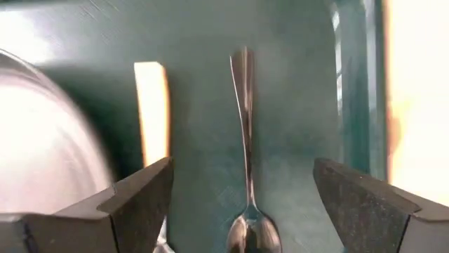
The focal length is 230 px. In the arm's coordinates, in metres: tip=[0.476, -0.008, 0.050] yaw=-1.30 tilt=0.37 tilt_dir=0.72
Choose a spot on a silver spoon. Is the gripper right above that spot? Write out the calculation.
Silver spoon: at (244, 134)
Spot straight below the gripper: (252, 154)
Error right in the picture ≈ -0.005 m
Error up in the picture ≈ 0.014 m
Picture right, in the arm's axes = (cos(yaw), sin(yaw)) = (cos(-1.30), sin(-1.30)) = (0.267, -0.964)
Picture up, in the arm's axes = (-sin(yaw), cos(yaw)) = (0.964, 0.267)
Move = error right × picture right + error up × picture up = -0.005 × (0.267, -0.964) + 0.014 × (0.964, 0.267) = (0.012, 0.009) m
Target = tip + move = (0.476, -0.008) + (0.012, 0.009) = (0.488, 0.001) m
Length of the move = √(0.012² + 0.009²) = 0.015 m
Lined up (within 0.02 m)? 0.015 < 0.02, so yes
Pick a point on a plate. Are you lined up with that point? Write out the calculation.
Plate: at (41, 154)
Spot straight below the gripper: (252, 154)
Error right in the picture ≈ -0.168 m
Error up in the picture ≈ -0.002 m
Picture right, in the arm's axes = (cos(yaw), sin(yaw)) = (cos(-1.30), sin(-1.30)) = (0.267, -0.964)
Picture up, in the arm's axes = (-sin(yaw), cos(yaw)) = (0.964, 0.267)
Move = error right × picture right + error up × picture up = -0.168 × (0.267, -0.964) + (-0.002) × (0.964, 0.267) = (-0.047, 0.161) m
Target = tip + move = (0.476, -0.008) + (-0.047, 0.161) = (0.429, 0.153) m
Length of the move = √((-0.047)² + 0.161²) = 0.168 m
Lined up (within 0.02 m)? 0.168 ≥ 0.02, so no
